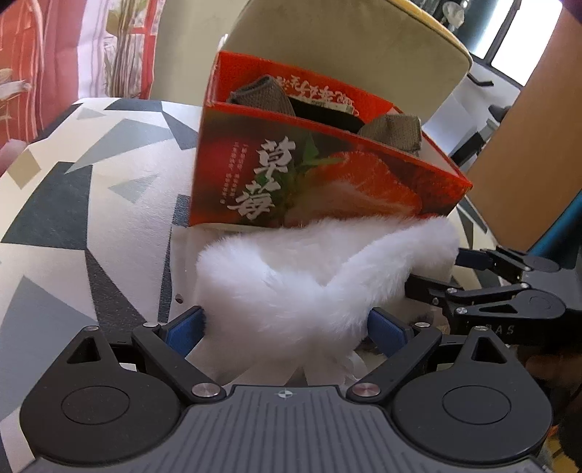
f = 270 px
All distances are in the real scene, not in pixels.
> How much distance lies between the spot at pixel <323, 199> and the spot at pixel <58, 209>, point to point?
About 0.278 m.
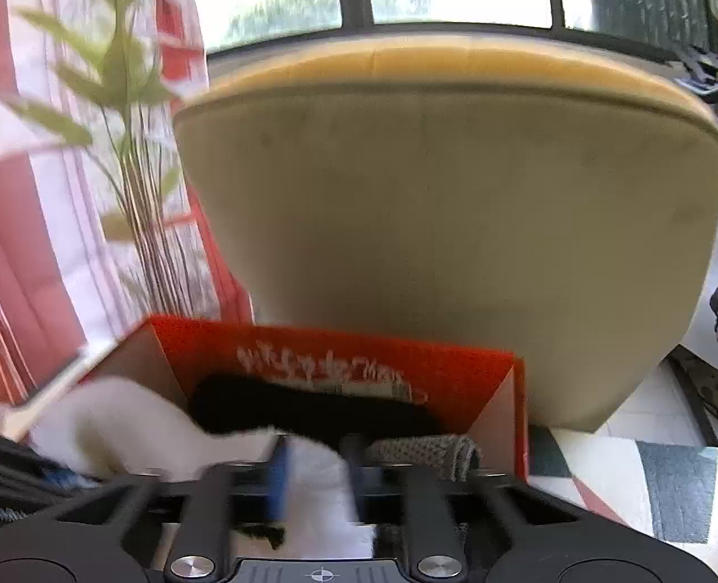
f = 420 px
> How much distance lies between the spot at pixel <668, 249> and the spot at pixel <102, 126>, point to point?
About 0.694 m.
